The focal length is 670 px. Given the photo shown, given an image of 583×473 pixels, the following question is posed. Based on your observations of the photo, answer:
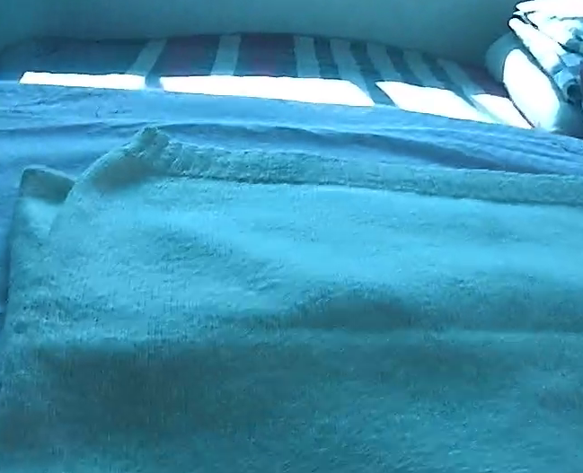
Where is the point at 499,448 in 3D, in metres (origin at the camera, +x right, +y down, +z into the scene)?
(0.051, 0.052, 0.155)

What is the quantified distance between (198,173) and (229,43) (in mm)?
1552

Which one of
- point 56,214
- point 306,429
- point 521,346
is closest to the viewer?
point 306,429

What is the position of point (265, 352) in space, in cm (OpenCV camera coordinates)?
(-0.8, 3.4, 20.0)

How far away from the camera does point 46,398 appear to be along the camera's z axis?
181 mm

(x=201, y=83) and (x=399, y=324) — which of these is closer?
(x=399, y=324)

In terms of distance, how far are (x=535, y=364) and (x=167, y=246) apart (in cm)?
13.8

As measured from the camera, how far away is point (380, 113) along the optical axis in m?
0.460

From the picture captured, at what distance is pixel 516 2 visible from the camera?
1.829m

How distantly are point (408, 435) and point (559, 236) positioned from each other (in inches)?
6.61

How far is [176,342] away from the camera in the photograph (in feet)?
0.655

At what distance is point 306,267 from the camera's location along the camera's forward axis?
243 mm

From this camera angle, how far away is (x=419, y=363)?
0.649ft

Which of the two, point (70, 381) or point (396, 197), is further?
point (396, 197)

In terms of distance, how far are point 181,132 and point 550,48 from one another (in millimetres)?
1290

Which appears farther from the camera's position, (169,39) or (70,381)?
(169,39)

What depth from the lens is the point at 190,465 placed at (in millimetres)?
165

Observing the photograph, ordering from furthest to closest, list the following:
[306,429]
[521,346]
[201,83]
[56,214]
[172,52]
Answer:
[172,52]
[201,83]
[56,214]
[521,346]
[306,429]

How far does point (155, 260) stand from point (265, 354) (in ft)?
0.214

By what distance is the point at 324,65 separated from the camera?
1664 mm

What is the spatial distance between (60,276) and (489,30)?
186.9cm

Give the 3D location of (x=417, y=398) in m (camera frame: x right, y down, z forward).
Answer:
(0.034, 0.044, 0.179)

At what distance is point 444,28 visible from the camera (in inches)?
73.49
